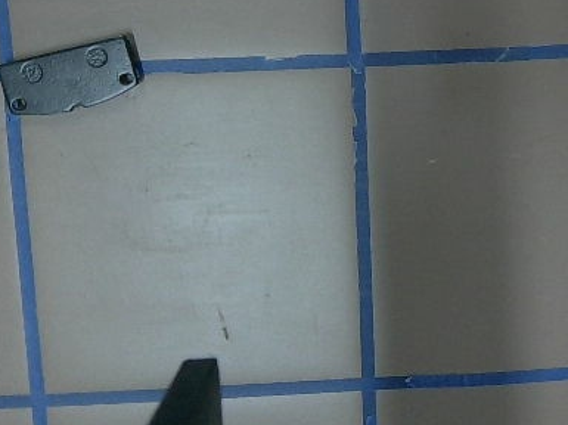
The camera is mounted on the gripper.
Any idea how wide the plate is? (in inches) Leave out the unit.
1.6
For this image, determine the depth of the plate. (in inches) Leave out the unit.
18.3
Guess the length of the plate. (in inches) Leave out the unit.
3.7
